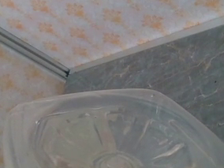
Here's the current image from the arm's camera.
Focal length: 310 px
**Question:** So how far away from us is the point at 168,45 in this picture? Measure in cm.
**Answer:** 67.9

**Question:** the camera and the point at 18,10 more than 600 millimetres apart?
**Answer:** Yep

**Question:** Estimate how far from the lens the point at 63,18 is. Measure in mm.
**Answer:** 784

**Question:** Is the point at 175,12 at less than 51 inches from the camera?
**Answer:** Yep

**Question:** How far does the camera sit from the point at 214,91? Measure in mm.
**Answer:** 533

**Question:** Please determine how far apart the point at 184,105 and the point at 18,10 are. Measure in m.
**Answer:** 0.502

